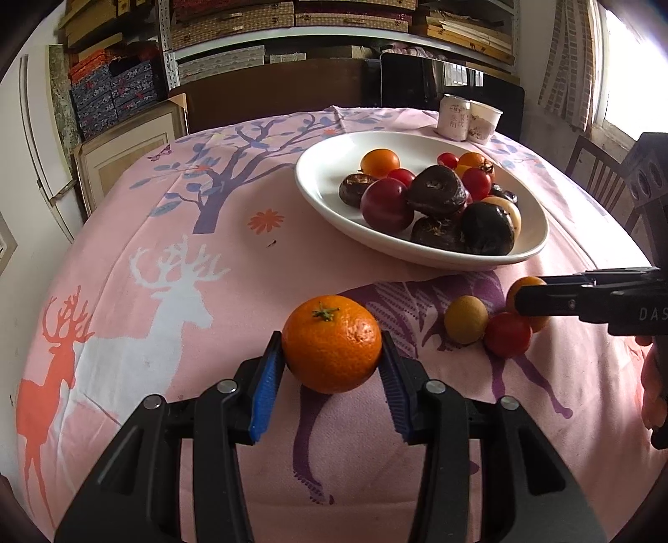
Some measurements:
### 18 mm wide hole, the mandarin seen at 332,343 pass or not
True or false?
false

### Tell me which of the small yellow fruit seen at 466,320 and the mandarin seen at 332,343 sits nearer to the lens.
The mandarin, I think.

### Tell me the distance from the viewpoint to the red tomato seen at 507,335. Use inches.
4.9 in or so.

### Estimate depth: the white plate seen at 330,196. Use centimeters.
22.7 cm.

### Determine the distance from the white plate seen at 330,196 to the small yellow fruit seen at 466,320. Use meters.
They're about 0.157 m apart.

